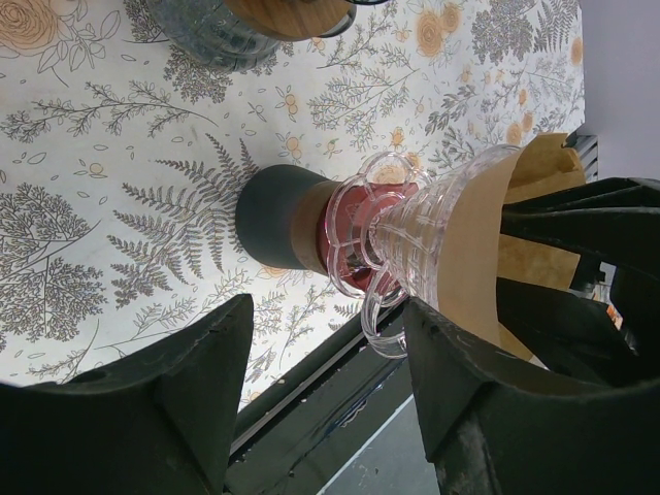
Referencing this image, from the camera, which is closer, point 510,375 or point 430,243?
point 510,375

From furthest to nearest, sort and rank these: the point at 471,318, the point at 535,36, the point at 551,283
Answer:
the point at 535,36 > the point at 551,283 > the point at 471,318

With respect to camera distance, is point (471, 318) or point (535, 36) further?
point (535, 36)

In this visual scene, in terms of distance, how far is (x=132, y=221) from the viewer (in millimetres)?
286

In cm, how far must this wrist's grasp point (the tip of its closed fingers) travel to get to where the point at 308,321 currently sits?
26.1

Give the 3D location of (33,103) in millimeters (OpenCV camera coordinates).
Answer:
(-180, -89, 241)

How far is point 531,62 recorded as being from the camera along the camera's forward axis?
22.37 inches

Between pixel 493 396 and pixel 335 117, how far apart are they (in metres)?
0.346

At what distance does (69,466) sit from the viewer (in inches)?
2.02

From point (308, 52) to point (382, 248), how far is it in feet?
0.709

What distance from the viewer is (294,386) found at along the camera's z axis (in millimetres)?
423

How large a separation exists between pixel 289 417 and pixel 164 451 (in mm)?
366

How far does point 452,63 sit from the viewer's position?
1.523 feet

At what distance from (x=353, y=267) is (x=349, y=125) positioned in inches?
7.51

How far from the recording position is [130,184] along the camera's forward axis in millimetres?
281

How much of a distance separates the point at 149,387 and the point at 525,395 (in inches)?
2.30

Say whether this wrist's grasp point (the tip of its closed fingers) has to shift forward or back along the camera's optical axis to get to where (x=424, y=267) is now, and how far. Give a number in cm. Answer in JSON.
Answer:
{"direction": "forward", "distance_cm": 2.6}

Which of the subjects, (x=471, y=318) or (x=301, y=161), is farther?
(x=301, y=161)

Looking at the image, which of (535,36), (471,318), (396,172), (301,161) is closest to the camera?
(471,318)

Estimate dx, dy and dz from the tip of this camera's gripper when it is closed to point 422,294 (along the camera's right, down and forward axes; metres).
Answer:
(0.043, 0.000, 0.033)

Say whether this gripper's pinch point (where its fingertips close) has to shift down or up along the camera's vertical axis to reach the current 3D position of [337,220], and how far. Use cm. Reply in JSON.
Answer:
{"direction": "up", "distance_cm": 3.9}

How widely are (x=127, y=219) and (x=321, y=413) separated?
28.6 cm

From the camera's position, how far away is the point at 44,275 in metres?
0.260

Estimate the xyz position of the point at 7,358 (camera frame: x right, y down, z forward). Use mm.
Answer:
(-208, 69, 256)

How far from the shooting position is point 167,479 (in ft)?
0.246

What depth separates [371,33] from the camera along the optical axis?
0.386 m

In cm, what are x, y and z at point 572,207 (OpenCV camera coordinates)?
(10.4, -1.9, 17.2)
